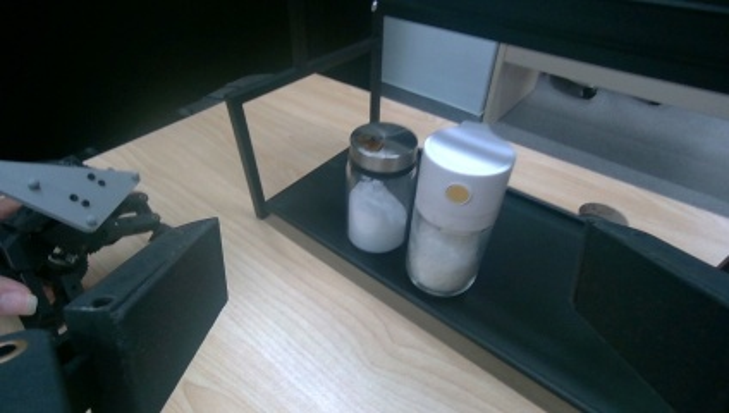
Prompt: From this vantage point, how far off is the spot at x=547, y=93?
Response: approx. 2.05 m

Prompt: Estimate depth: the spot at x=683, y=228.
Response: approx. 0.39 m

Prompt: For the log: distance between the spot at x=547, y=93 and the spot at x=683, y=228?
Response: approx. 1.91 m

